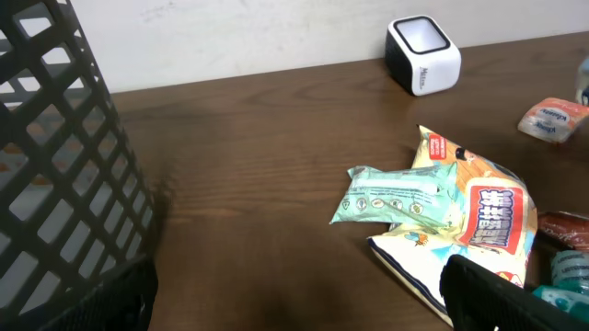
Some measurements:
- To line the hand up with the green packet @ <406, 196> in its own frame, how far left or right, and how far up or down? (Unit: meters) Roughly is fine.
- right: 0.10 meters; down: 0.08 meters
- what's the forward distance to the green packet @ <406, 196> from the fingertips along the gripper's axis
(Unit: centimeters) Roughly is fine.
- 17 centimeters
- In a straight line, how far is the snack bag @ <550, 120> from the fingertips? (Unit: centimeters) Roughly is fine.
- 43 centimeters
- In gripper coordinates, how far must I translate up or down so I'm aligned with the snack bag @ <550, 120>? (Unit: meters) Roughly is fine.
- down: 0.04 meters
